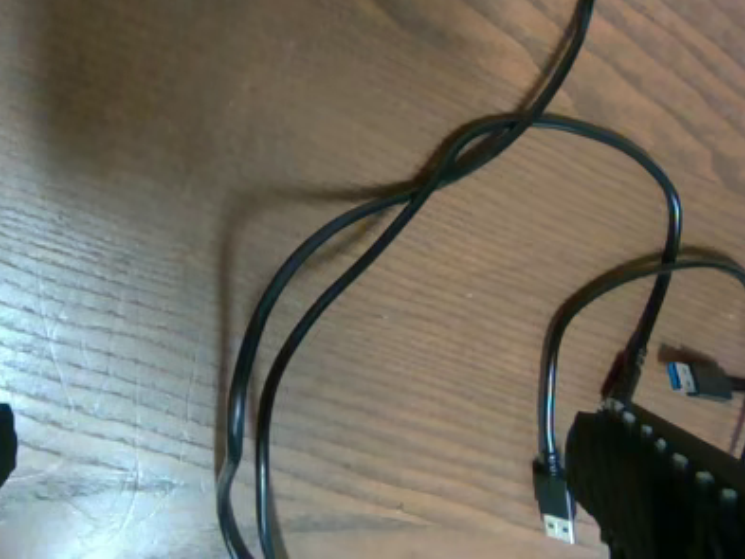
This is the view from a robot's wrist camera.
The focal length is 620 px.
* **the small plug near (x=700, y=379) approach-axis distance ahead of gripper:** 15.2 cm
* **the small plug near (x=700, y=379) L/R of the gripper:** right
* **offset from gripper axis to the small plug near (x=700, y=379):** right by 19.0 cm / down by 12.0 cm
